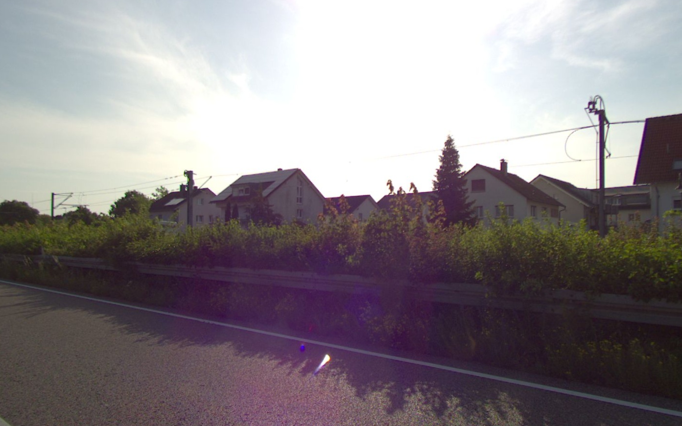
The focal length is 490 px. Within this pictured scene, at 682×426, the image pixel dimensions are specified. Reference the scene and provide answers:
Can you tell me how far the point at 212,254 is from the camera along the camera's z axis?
31.5 ft

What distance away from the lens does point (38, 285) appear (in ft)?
47.2

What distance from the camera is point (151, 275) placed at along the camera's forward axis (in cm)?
1142

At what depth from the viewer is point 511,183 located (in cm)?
5308

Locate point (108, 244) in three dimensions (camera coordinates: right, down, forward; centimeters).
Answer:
(-617, 82, 1279)

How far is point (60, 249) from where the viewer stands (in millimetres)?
16845

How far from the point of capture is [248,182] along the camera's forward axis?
68401 mm

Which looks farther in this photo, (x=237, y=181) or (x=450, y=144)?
(x=237, y=181)

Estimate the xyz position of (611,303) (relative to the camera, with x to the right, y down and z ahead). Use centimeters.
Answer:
(288, 95, 529)

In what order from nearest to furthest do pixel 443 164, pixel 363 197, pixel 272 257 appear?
pixel 272 257
pixel 443 164
pixel 363 197

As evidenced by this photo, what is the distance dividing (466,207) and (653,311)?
37.8 meters

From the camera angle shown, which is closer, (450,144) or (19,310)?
(19,310)

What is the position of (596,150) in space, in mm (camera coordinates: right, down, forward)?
(10710, -2555, 20926)

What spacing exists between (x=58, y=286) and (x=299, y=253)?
29.4ft

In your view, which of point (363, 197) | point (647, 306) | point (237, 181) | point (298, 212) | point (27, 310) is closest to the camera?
point (647, 306)

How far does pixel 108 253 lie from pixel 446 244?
9.10 m

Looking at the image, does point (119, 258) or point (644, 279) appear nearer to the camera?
point (644, 279)

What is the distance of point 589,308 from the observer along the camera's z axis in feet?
17.7

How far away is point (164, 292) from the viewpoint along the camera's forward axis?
10.9 m

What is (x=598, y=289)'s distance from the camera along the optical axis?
525 centimetres

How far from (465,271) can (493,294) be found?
1.47 feet

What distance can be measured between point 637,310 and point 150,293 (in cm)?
946

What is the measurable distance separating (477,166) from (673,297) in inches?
1933
